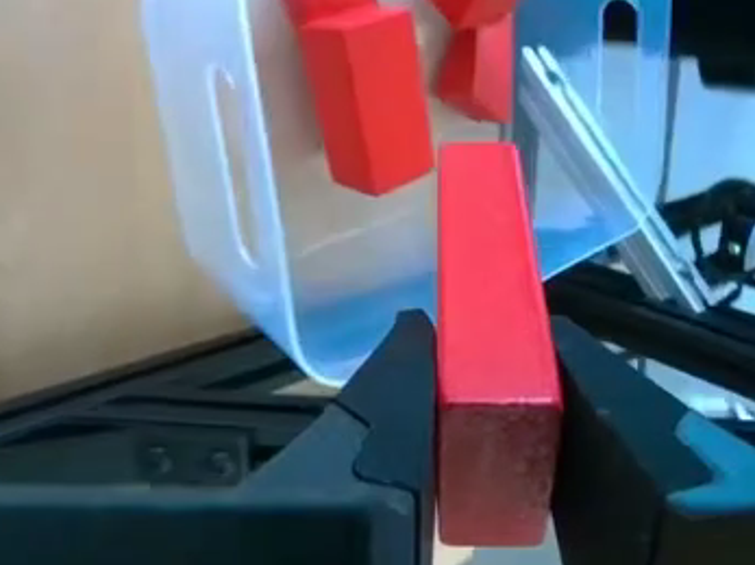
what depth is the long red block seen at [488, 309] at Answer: 92 mm
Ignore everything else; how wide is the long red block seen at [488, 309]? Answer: 14 mm
